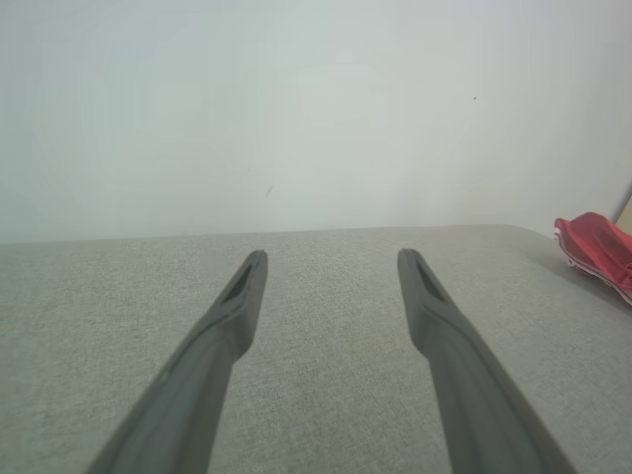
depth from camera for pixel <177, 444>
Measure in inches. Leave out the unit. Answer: 2.2
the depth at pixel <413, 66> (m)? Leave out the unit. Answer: 0.516
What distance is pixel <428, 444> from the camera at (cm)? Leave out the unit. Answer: 14.4
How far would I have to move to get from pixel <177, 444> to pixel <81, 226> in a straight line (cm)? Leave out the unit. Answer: 46.9
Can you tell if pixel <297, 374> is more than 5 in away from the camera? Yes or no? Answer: yes
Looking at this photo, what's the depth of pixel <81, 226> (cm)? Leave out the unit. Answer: 42.4
